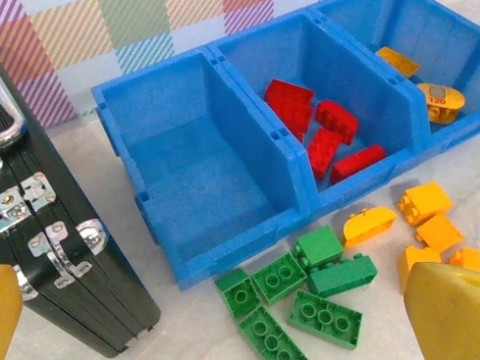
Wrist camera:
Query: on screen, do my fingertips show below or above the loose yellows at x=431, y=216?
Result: Below.
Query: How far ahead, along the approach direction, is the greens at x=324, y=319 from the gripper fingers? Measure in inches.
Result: 7.4
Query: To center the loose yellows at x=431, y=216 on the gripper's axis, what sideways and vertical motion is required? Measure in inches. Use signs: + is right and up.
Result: [9.7, -7.4]
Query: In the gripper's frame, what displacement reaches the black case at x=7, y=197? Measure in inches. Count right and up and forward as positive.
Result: [-4.9, -2.5, 5.0]
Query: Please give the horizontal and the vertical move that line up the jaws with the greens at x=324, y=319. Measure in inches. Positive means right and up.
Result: [4.4, -9.7]
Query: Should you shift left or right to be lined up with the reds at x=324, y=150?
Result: right
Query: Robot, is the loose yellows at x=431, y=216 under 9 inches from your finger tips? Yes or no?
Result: No.
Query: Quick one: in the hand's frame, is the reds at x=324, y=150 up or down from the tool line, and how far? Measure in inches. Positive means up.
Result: -6.0
